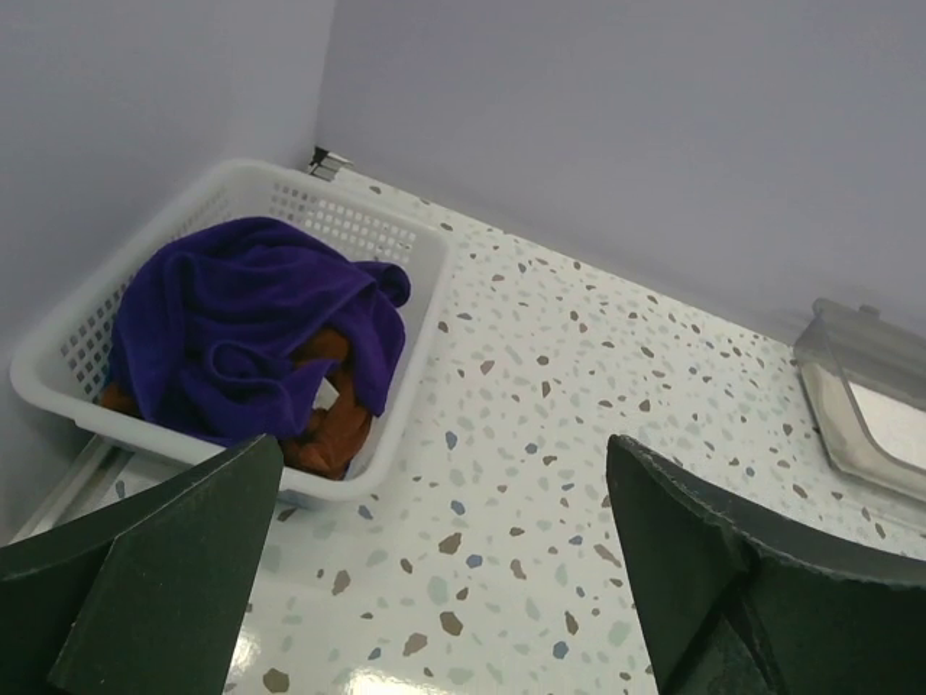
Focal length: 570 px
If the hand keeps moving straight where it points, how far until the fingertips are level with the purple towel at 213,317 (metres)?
Along the gripper's pointing direction, the purple towel at 213,317 lies ahead of the fingertips by 0.237 metres.
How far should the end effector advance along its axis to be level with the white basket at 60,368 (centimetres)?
The axial distance from the jaws to the white basket at 60,368 is 17.4 centimetres.
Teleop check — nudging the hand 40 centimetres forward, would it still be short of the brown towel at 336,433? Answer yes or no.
No.
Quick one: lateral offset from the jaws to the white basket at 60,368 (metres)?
For the fingers to line up with the white basket at 60,368, the hand should shift 0.281 metres to the left.
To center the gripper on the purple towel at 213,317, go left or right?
The lateral correction needed for the purple towel at 213,317 is to the left.
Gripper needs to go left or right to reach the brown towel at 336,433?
The brown towel at 336,433 lies to the gripper's left.
